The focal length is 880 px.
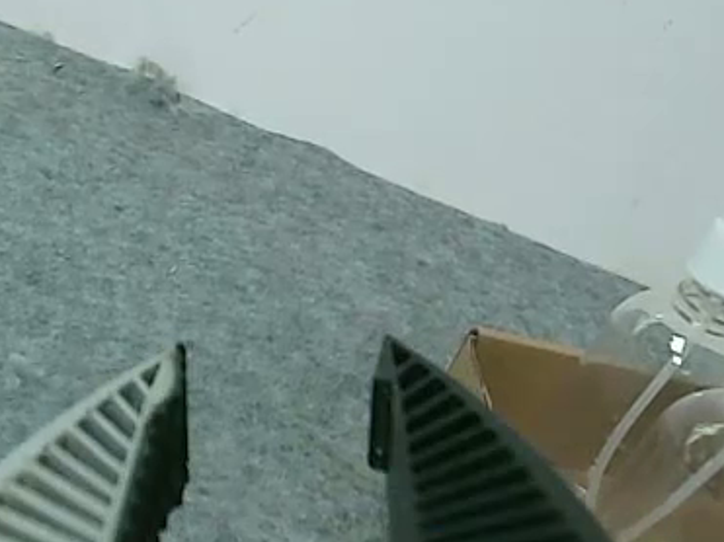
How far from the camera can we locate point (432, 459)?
4.14 inches

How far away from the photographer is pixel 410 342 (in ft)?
1.232

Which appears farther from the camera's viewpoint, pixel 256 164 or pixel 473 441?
pixel 256 164

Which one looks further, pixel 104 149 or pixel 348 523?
pixel 104 149

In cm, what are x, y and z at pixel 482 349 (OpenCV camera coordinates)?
(4.1, 2.7, 30.6)

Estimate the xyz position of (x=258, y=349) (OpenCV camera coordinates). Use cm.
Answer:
(-4.0, 3.0, 33.7)

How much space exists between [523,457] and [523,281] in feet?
1.153

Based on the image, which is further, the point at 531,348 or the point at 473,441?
the point at 531,348

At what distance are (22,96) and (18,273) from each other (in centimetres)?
14.3

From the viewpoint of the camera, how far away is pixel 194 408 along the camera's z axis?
301 millimetres

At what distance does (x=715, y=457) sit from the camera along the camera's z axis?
225mm

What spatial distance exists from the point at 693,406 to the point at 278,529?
0.413ft

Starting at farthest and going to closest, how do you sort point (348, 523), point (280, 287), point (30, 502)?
point (280, 287) > point (348, 523) > point (30, 502)

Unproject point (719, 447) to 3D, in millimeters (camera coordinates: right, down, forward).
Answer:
(85, 42, 224)

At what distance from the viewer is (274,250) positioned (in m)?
0.394

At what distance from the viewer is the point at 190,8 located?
18.22 inches

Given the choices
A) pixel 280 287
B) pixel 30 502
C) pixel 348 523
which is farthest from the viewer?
pixel 280 287

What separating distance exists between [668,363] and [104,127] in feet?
0.957

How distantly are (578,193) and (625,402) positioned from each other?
0.218 m

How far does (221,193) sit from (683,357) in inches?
9.09

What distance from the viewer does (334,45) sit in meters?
0.458

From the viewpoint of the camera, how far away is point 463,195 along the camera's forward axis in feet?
1.596

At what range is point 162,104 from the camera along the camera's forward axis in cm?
46.9
